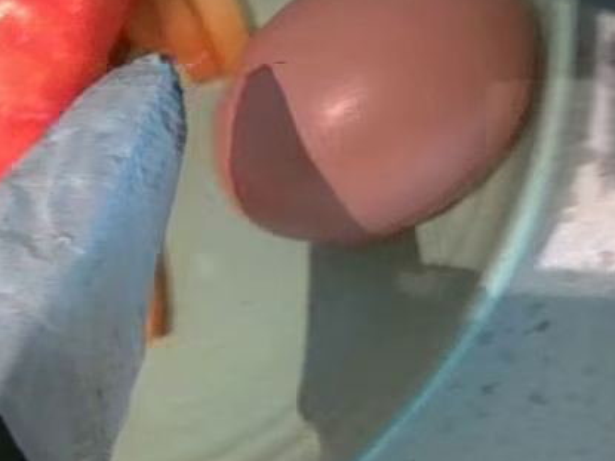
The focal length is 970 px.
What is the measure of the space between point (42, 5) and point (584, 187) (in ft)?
0.349

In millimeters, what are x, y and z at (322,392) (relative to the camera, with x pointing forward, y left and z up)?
(180, -3, -29)

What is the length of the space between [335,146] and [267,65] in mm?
19

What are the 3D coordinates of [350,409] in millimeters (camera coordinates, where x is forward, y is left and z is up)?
(173, -8, -31)

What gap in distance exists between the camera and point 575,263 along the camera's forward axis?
0.175 m

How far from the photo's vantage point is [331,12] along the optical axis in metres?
0.162

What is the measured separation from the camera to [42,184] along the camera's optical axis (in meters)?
0.105

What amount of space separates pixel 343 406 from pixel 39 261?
91 mm

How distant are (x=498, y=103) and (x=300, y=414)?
6.7 centimetres

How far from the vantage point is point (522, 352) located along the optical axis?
175mm

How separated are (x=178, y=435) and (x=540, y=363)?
6.9 centimetres

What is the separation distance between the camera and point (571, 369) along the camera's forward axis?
0.562 feet

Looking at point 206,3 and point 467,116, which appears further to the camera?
point 206,3

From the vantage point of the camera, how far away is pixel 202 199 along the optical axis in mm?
204

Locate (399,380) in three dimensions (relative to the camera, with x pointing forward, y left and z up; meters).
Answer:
(0.169, -0.016, -0.025)

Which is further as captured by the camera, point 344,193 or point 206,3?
point 206,3

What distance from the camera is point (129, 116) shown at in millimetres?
116

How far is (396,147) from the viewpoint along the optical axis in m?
0.159

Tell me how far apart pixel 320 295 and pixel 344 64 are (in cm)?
5.0

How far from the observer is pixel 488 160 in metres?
0.166
